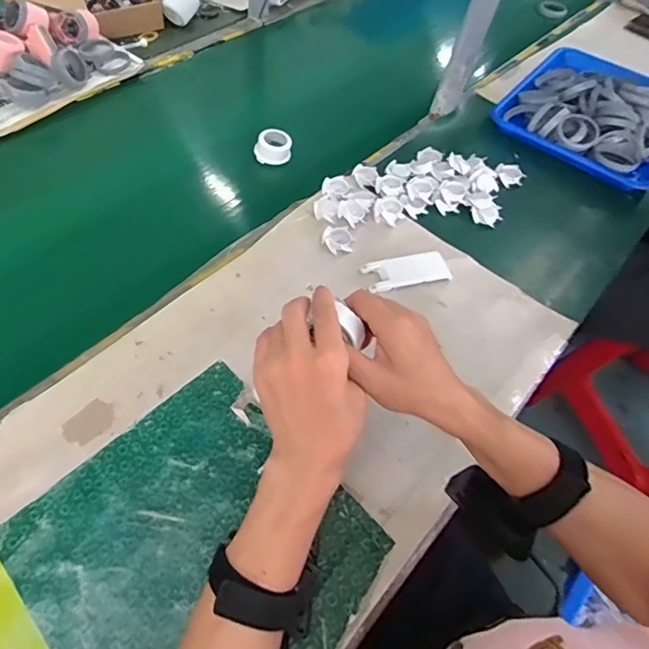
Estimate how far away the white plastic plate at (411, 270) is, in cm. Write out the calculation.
Edge pixels: (363, 274), (444, 258)
True span ≈ 9.9 cm
Apparent span = √((444 - 363)² + (274 - 258)²) = 83 px
Focal length ≈ 520 px
Depth = focal length × true span / apparent span = 520 × 9.9 / 83 = 62.0 cm
